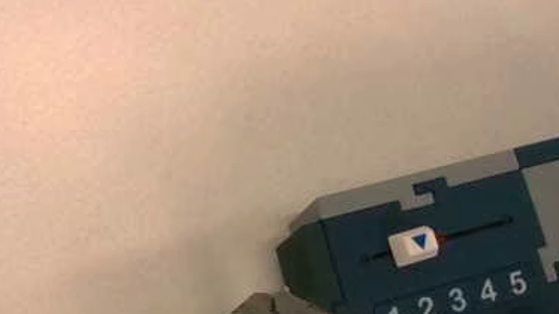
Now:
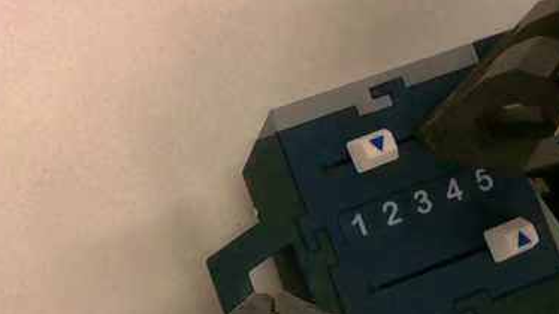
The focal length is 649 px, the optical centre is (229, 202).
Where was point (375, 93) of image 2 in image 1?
[419, 190]
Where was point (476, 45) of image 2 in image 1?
[517, 152]
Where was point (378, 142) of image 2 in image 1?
[420, 240]
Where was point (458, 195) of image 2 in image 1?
[491, 296]
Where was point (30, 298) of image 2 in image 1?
out of view
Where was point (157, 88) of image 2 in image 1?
[199, 158]
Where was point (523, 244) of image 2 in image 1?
out of view
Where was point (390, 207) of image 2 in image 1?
[426, 302]
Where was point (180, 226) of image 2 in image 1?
[210, 295]
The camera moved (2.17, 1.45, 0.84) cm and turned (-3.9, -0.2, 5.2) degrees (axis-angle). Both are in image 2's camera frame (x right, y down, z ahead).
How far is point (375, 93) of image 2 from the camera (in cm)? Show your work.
In image 1: (419, 190)
Lens distortion: small
Corrected for the turn = (419, 190) rotated by (3.9, 0.2, -5.2) degrees = (418, 128)
Parallax in x = 418 - 375 = 43 px
Pixels from centre = 418 - 229 = 189 px
Depth = (focal length · move right - pixels from centre · move ahead) / parallax = (649 · 2.17 - 189 · 0.84) / 43 = (1408.33 - 158.76) / 43 = 1249.57 / 43 = 29.1 cm
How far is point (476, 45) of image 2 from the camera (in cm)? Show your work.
In image 1: (517, 152)
Lens distortion: small
Corrected for the turn = (517, 152) rotated by (3.9, 0.2, -5.2) degrees = (515, 81)
Parallax in x = 515 - 476 = 39 px
Pixels from centre = 515 - 229 = 286 px
Depth = (focal length · move right - pixels from centre · move ahead) / parallax = (649 · 2.17 - 286 · 0.84) / 39 = (1408.33 - 240.24) / 39 = 1168.09 / 39 = 30.0 cm
